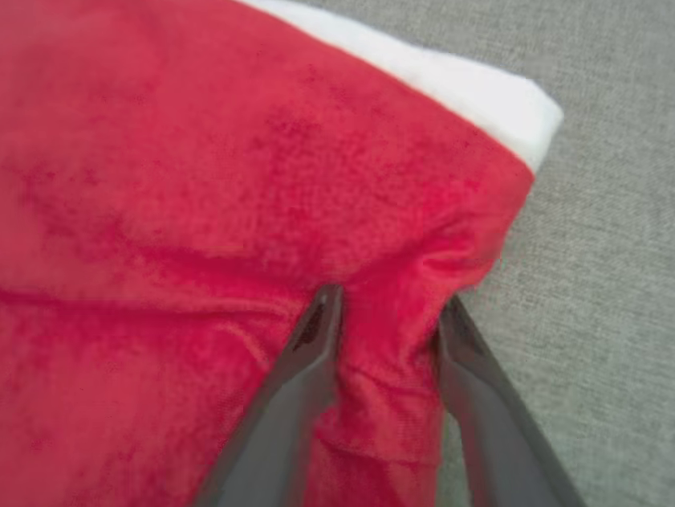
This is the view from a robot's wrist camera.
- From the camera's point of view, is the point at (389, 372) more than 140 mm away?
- nope
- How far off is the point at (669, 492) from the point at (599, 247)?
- I'd say 58 mm.
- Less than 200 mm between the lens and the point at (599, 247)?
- yep
